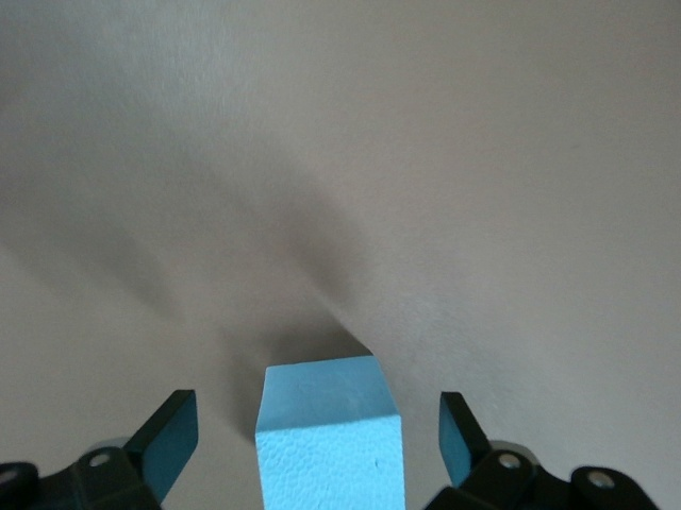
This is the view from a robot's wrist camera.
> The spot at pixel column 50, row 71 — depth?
Roughly 18.7 cm
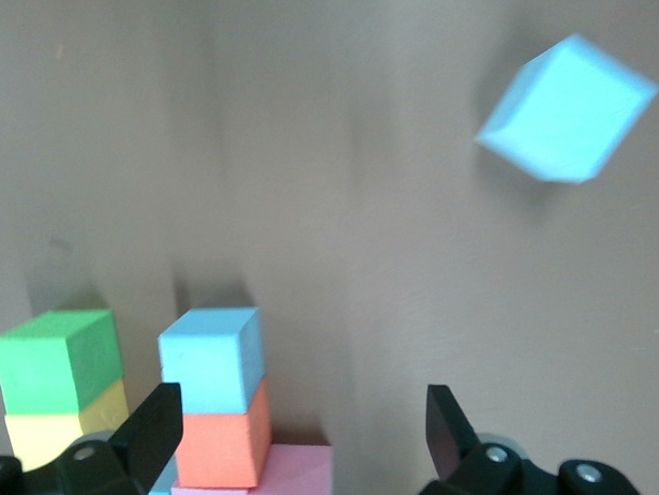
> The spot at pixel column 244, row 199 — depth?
Roughly 32.7 cm
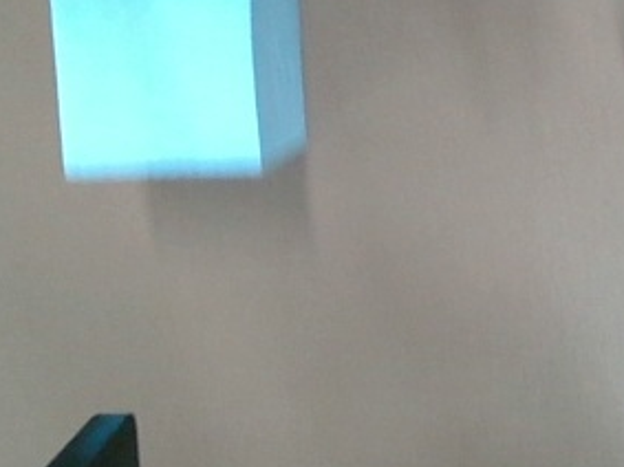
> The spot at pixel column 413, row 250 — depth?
Roughly 30.5 cm
